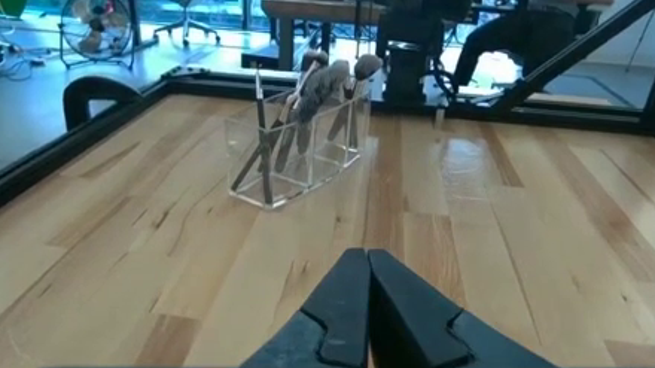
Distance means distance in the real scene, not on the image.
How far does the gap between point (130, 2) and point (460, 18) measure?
4.254 m

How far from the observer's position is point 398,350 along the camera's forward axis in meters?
0.077

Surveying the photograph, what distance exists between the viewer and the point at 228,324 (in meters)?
0.317

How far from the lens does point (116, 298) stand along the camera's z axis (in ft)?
1.089

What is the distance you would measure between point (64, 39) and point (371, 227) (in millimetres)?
4507

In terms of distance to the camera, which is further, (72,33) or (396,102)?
(72,33)

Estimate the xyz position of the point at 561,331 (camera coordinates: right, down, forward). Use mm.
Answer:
(160, 101, 327)

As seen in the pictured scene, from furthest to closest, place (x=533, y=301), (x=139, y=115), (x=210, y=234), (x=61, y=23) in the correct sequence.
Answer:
(x=61, y=23) > (x=139, y=115) > (x=210, y=234) > (x=533, y=301)

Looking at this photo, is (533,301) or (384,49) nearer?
(533,301)

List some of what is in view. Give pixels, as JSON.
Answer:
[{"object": "clear holder", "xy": [325, 161]}]

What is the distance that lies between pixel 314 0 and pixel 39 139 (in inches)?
71.06

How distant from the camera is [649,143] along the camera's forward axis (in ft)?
2.185

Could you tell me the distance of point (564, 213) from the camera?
474 mm

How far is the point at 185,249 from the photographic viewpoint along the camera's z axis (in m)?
0.389

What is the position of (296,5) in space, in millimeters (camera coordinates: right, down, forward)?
(-120, -698, 1890)

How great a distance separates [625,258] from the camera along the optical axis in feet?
1.343

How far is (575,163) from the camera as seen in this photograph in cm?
59.2

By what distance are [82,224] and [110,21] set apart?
4228 mm
